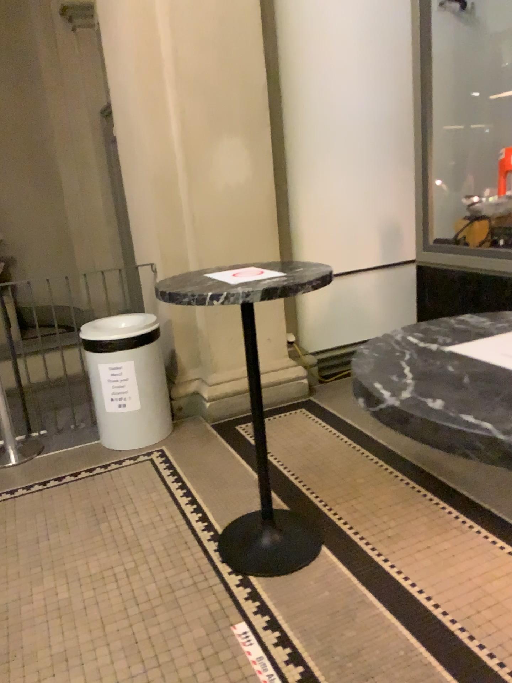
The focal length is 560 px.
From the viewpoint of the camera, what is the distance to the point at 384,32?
393 centimetres

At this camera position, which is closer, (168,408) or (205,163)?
(205,163)

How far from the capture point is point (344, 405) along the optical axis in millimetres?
3602

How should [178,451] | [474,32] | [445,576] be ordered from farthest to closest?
[474,32], [178,451], [445,576]

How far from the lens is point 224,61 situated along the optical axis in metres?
3.23

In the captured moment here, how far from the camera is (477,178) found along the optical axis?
4477mm

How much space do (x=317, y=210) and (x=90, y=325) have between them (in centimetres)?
177

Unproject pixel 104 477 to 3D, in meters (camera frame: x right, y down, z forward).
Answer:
(-0.80, 0.76, 2.99)

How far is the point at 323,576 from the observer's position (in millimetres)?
2082

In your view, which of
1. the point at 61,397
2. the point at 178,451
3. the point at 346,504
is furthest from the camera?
the point at 61,397

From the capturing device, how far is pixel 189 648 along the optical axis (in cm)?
180

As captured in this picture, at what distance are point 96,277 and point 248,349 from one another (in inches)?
66.2

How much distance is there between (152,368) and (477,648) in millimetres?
2167

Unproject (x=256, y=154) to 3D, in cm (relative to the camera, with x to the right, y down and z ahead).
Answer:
(1, -109, 342)

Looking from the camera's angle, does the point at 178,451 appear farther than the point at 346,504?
Yes

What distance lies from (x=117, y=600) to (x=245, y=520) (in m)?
0.62

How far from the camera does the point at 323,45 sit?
3.74m

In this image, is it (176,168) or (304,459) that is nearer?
(304,459)

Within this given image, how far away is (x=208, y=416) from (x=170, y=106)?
188 cm

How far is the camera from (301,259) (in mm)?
4016

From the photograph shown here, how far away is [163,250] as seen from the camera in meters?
3.53

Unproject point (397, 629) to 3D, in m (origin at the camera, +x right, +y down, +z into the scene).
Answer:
(0.46, 0.95, 1.81)

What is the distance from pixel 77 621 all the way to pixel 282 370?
2166 mm
